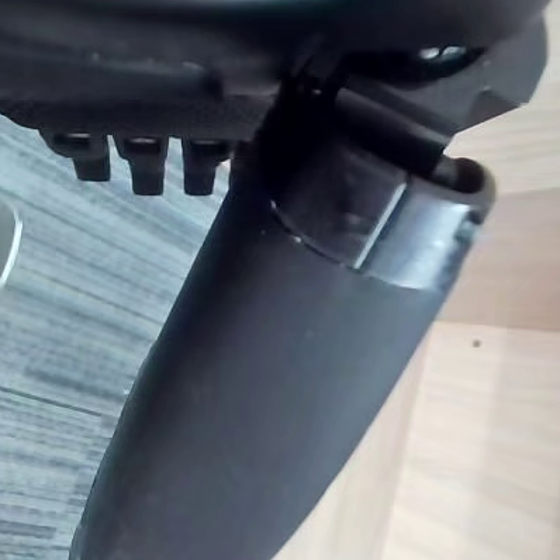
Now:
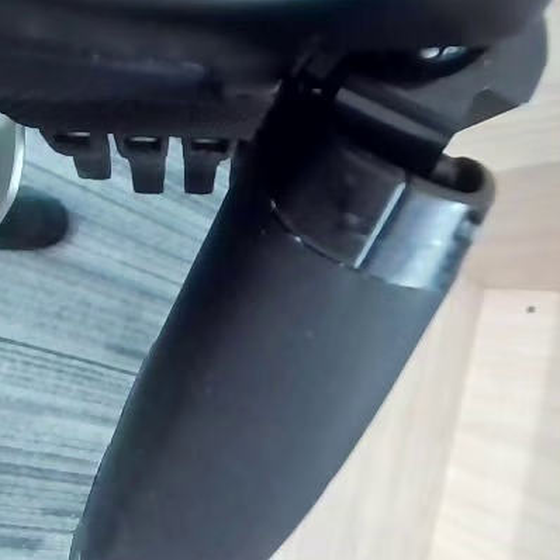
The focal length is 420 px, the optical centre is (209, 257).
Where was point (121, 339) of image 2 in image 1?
[44, 365]
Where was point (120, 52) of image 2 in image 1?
on the gripper
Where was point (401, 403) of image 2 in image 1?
hidden
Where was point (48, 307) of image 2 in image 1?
out of view
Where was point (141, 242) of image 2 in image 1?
[75, 257]
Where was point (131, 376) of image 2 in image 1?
[54, 406]
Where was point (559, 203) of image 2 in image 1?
[505, 238]
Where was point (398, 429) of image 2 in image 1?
hidden
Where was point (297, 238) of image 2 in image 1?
on the gripper
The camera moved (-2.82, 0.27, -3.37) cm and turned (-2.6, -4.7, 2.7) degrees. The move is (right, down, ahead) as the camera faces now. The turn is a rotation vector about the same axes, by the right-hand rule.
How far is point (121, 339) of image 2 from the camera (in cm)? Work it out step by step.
Match in image 1: (44, 365)
Lens distortion: small
With the camera's turn undone = (44, 365) rotated by (2.6, 4.7, -2.7) degrees = (89, 349)
Disparity in x = 89 − 121 = -32 px
Pixels from centre = 89 − 209 = -120 px
Depth = (focal length × move right − pixels from centre × move ahead) ÷ disparity = (420 × (-2.82) − (-120) × (-3.37)) ÷ (-32) = (-1184.4 − 404.4) ÷ (-32) = -1588.8 ÷ (-32) = 49.6 cm
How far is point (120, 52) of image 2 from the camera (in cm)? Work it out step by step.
Match in image 1: it moves with the camera, so can't triangulate
Depth by eye ≈ 4.7 cm
